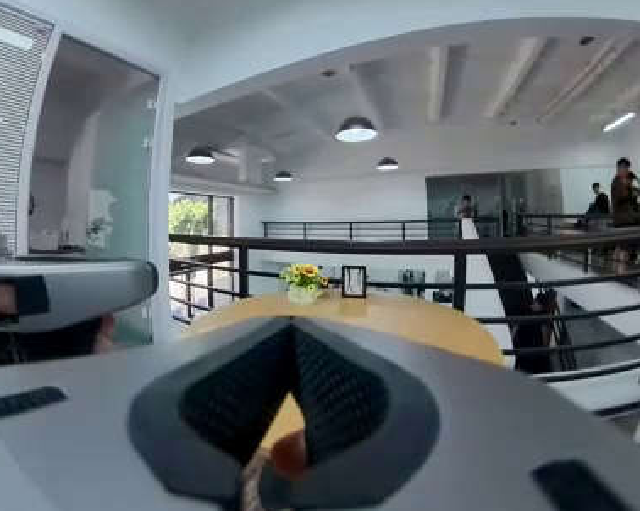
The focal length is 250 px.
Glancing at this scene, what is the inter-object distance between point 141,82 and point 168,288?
5.345 feet

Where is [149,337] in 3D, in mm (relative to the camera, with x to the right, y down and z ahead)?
(-1274, 695, 1738)

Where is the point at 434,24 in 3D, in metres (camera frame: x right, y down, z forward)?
(0.621, -1.098, 0.894)

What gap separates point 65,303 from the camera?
0.082 meters

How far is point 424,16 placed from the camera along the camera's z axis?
2.961 ft

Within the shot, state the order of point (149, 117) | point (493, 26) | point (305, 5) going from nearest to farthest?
point (493, 26), point (305, 5), point (149, 117)

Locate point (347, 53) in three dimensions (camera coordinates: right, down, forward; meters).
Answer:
(0.187, -1.095, 1.120)

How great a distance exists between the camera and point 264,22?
1.240 m

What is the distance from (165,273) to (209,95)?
1371 mm

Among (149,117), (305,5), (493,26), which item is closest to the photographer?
(493,26)

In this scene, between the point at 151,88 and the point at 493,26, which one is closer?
the point at 493,26

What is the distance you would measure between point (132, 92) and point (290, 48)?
4.310 ft

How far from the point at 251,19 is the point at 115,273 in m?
2.085

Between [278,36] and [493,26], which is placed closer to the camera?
[493,26]

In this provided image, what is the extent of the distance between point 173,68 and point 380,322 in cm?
224.6

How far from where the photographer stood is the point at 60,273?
0.079m

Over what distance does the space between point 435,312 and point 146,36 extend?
8.245 ft

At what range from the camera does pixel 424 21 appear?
0.908 metres

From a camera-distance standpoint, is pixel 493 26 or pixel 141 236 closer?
pixel 493 26

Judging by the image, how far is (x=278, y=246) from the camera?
1.482 m

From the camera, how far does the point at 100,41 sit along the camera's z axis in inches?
35.19

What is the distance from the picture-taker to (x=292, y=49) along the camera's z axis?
1190 millimetres

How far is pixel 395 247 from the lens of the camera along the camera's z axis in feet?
4.054
